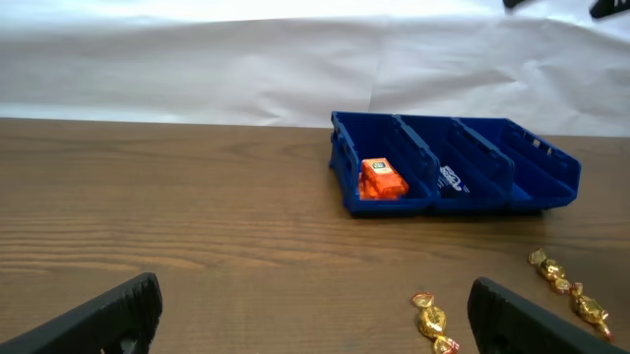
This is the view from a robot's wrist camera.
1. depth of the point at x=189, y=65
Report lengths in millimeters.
535 millimeters.
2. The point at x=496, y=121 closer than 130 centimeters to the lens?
Yes.
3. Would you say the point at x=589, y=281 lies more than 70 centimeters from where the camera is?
No.
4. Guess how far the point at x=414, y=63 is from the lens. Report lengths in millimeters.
569 millimeters.
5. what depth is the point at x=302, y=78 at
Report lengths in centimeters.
56.3 centimeters.
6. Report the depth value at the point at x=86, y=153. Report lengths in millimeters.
472 millimeters.
